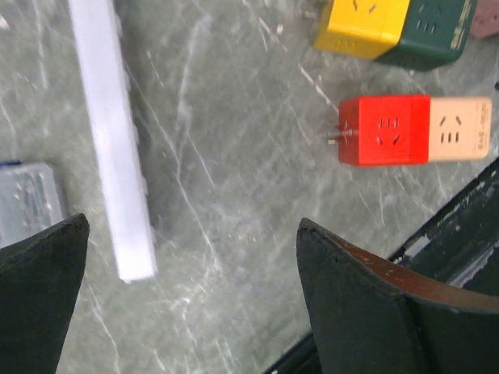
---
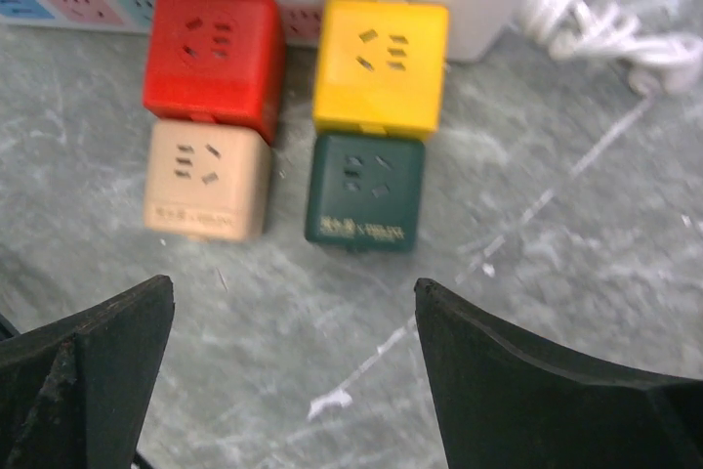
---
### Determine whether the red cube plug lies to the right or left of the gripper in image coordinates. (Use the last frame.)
Left.

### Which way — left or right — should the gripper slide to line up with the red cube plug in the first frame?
Right.

